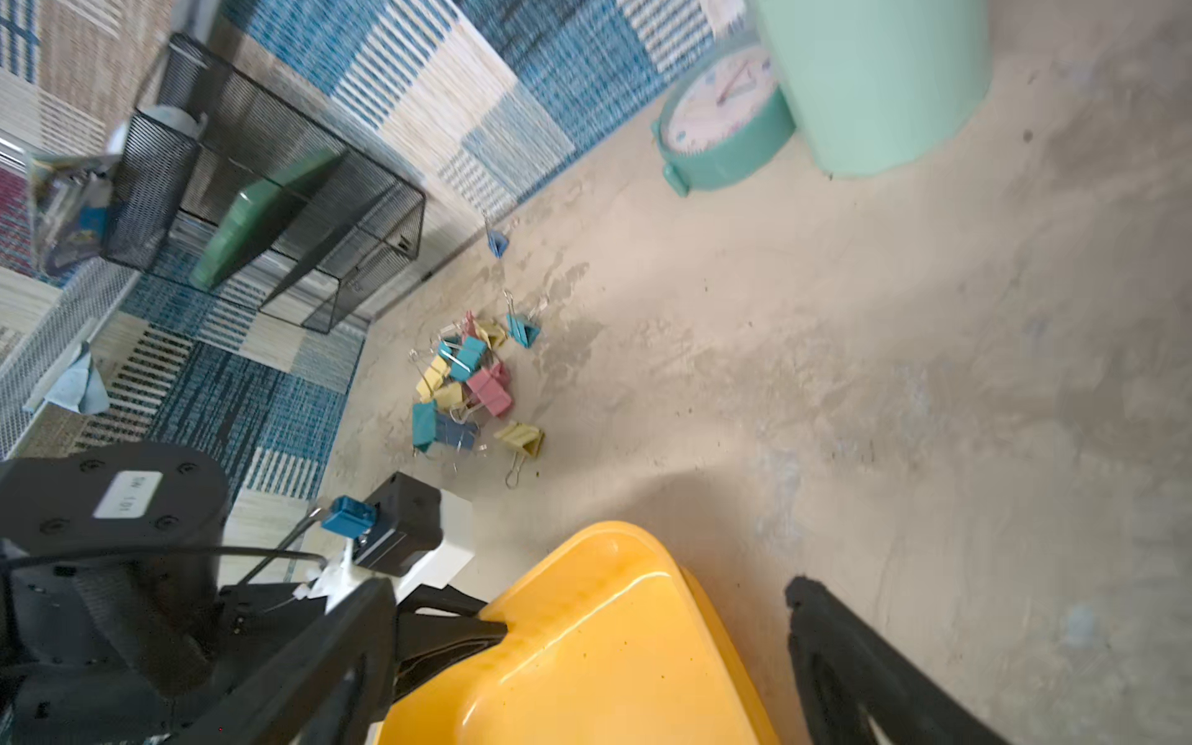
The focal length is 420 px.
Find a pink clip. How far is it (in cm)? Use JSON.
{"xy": [482, 383], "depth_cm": 46.8}
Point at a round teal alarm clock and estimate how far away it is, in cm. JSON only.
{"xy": [722, 128], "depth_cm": 35.0}
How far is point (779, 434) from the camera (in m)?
0.264
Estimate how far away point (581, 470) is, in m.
0.361
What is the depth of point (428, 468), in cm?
53.5
